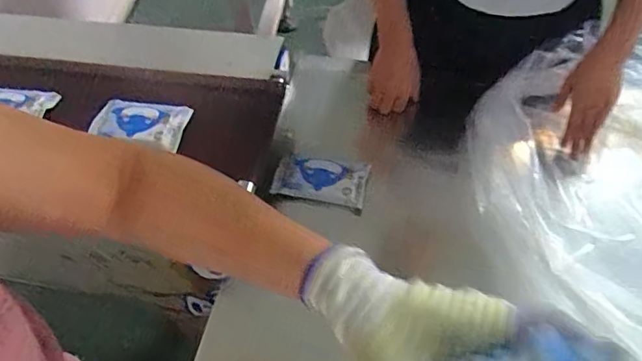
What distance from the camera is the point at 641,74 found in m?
0.821

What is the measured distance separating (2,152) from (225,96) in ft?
1.788

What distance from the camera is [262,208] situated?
1.188ft

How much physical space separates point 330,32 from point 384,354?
1044 millimetres

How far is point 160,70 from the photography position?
0.831 m

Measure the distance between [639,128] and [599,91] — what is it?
0.127 meters

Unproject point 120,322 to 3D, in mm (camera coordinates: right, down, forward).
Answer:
(-382, 270, 975)

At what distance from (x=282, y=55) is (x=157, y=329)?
0.564 metres

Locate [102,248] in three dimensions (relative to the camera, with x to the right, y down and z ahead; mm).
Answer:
(-301, 94, 707)

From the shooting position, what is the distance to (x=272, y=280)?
0.350 m

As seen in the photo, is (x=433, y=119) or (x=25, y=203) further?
(x=433, y=119)

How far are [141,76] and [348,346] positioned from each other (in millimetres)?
684

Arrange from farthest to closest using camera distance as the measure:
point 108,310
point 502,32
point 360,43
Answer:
point 360,43 → point 108,310 → point 502,32

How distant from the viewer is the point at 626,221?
0.708 meters

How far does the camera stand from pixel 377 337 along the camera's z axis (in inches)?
11.28

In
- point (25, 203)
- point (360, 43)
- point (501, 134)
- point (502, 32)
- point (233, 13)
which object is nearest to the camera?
point (25, 203)

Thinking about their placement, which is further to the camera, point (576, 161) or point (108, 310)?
point (108, 310)

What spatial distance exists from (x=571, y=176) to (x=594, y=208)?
0.058m

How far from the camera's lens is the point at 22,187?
31.5 centimetres

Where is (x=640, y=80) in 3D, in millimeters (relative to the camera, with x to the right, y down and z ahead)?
(515, -162, 825)

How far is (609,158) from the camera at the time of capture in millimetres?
806

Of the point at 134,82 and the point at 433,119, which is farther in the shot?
the point at 433,119

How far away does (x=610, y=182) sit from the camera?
0.774 meters
